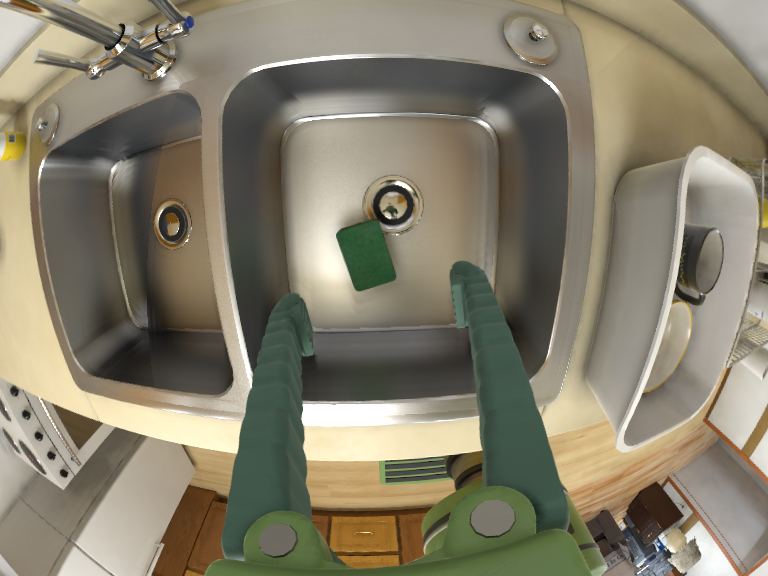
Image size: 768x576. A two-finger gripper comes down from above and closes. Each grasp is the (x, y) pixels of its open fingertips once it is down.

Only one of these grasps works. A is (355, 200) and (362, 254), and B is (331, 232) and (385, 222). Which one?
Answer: B

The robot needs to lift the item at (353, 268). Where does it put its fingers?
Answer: [[339, 261], [394, 244]]

